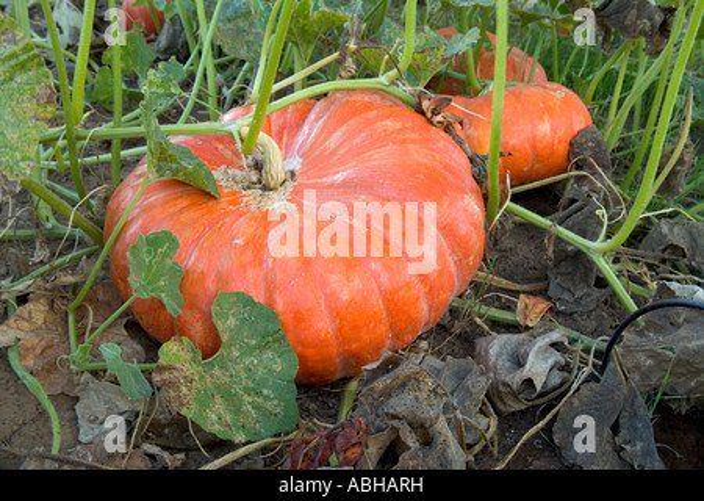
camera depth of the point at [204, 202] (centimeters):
115.7
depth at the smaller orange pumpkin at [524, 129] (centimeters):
137.6
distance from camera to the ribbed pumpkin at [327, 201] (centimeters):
114.3
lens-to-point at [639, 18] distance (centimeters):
126.6
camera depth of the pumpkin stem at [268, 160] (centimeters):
115.5
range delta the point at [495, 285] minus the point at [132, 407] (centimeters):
21.5
